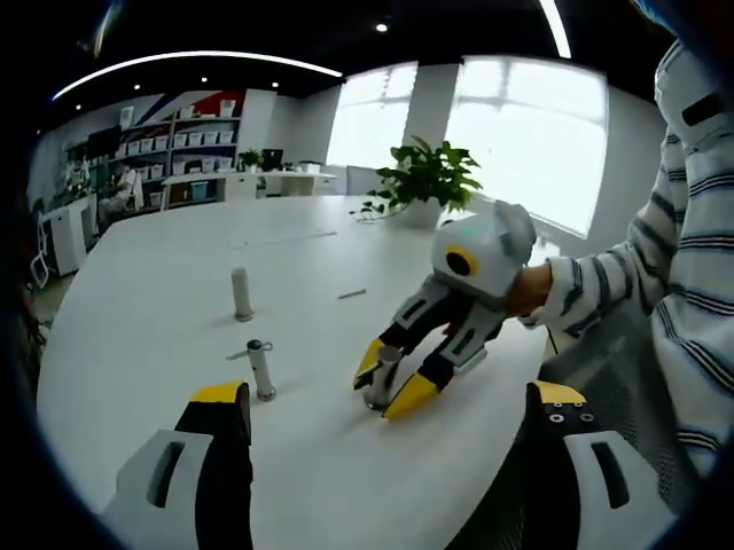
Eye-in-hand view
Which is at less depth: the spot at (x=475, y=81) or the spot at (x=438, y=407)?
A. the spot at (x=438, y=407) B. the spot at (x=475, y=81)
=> A
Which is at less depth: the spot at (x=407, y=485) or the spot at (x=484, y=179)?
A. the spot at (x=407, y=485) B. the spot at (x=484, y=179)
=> A
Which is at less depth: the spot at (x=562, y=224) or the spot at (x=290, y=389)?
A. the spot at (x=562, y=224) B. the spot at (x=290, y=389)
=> B
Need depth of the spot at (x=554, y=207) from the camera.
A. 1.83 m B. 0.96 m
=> A
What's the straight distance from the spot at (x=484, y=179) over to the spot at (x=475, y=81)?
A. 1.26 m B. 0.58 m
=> A
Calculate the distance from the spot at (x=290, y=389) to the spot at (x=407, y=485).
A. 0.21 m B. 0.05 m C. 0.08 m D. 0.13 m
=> D
